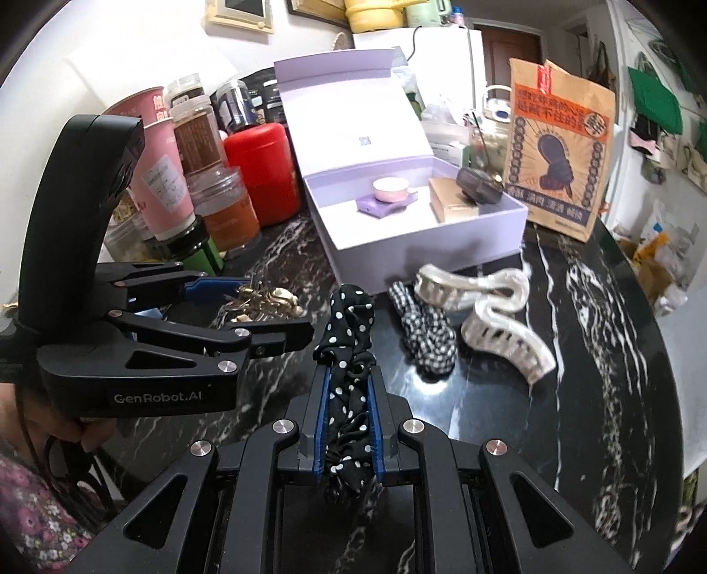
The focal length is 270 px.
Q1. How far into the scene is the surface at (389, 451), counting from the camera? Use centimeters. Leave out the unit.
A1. 7.2

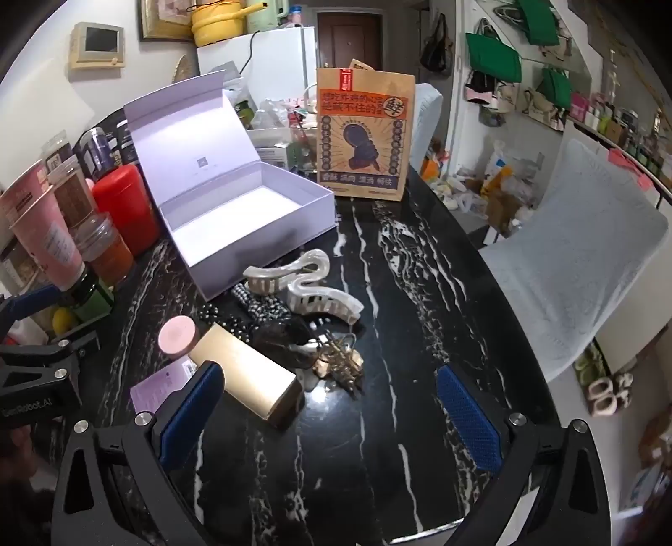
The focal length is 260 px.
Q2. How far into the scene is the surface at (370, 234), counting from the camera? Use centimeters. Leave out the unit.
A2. 37.7

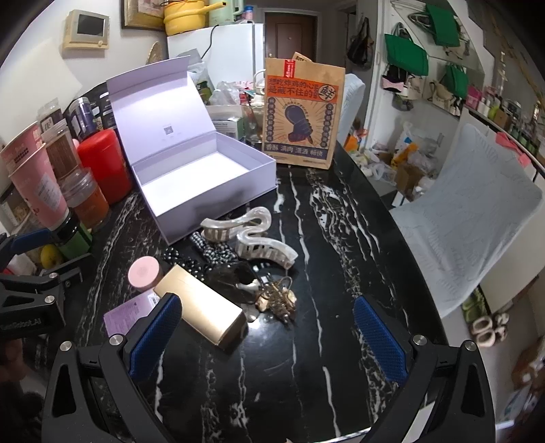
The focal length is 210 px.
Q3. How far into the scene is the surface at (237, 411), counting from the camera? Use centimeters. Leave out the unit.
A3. 15.2

